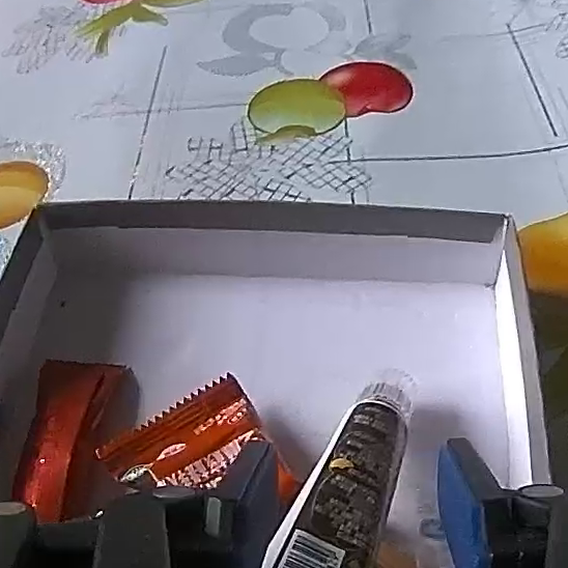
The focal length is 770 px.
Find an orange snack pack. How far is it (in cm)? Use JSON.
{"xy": [186, 448], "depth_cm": 25.1}
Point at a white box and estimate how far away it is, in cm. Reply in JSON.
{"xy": [301, 303], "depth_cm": 31.4}
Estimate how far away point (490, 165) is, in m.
0.378
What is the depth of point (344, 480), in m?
0.216
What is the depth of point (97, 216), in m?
0.302
